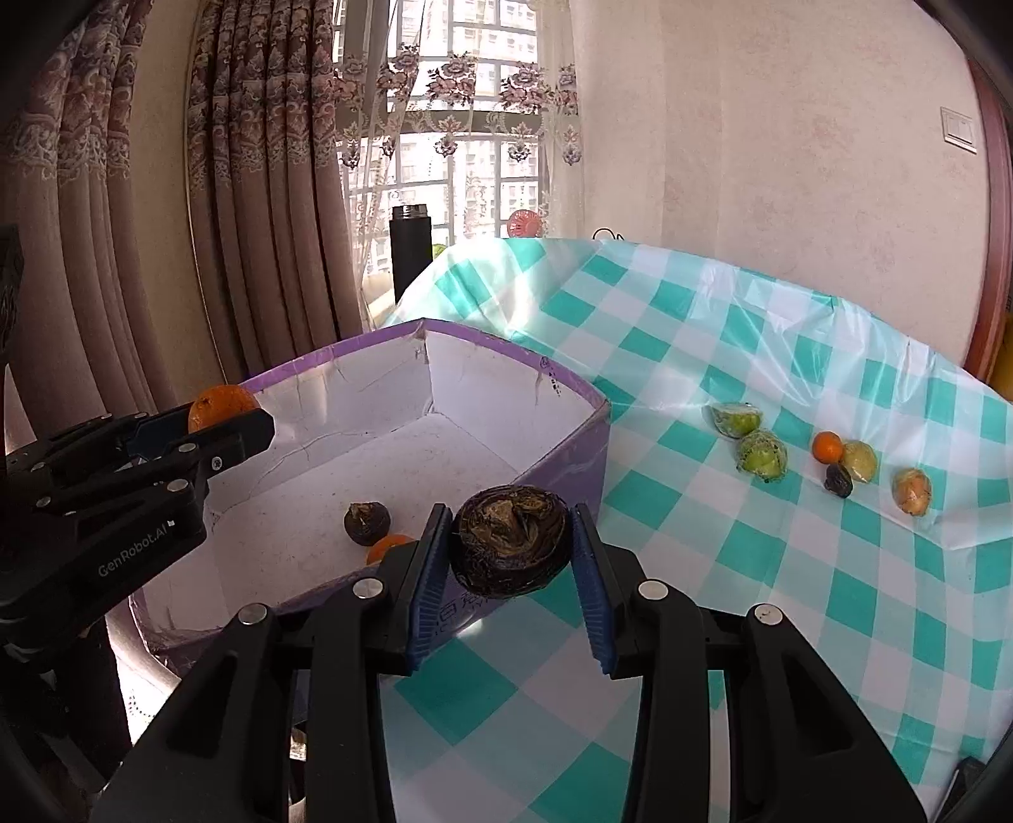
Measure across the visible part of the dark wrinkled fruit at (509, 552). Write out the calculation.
Physical size ~ 3.4 cm
Opposite edges: (509, 485), (509, 597)
Apparent size = 597 - 485 = 112 px
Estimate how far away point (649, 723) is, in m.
0.043
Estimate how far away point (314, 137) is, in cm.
57.7
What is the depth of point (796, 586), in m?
0.230
